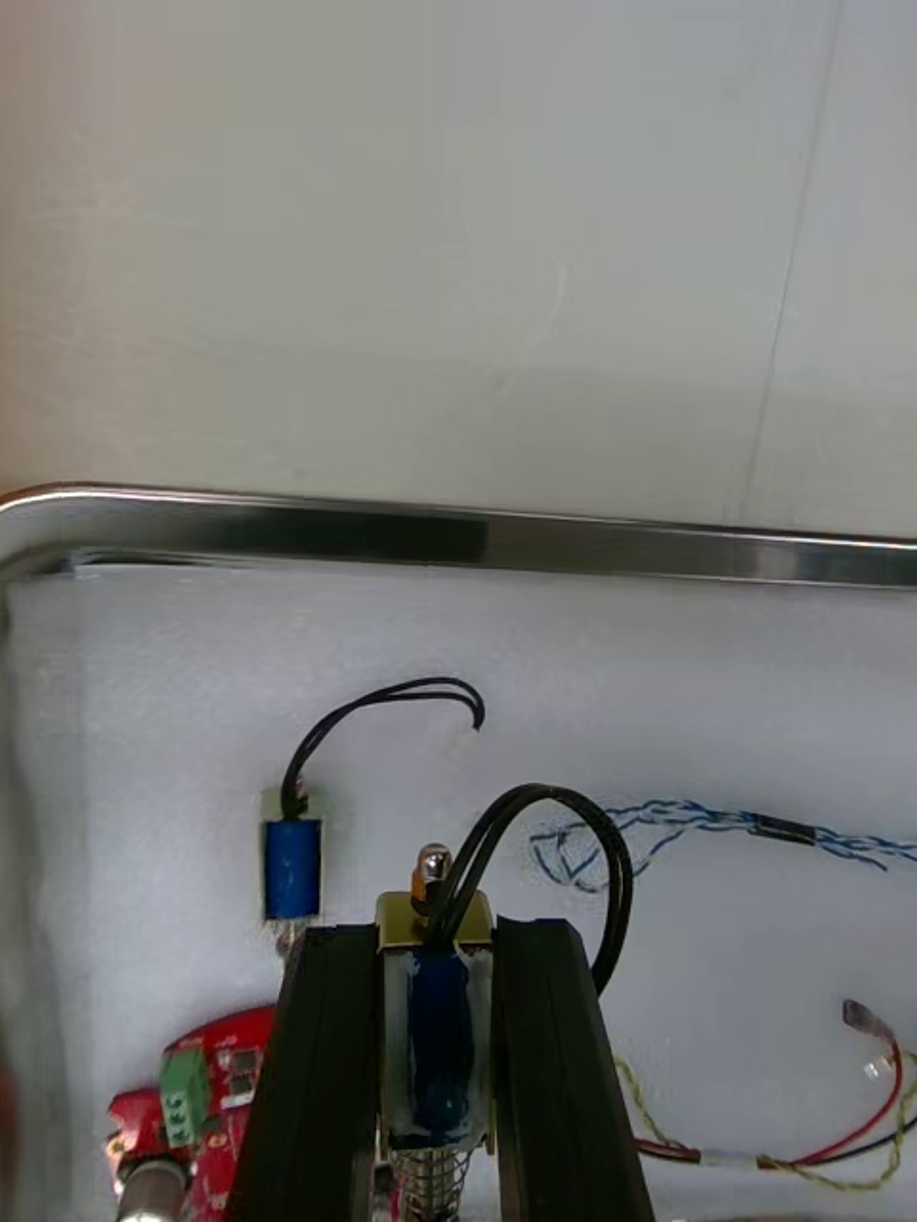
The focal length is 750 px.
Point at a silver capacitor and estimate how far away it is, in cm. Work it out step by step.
Pixel: (157, 1190)
Edge pixels: (125, 1190), (184, 1190)
Size in the image = 184 - 125 = 59 px
Physical size ≈ 1.5 cm
Distance from the camera = focal length × physical size / size in the image = 750 × 1.5 / 59 = 19.1 cm
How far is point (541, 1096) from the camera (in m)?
0.074
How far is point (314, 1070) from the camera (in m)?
0.078
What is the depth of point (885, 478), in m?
0.196
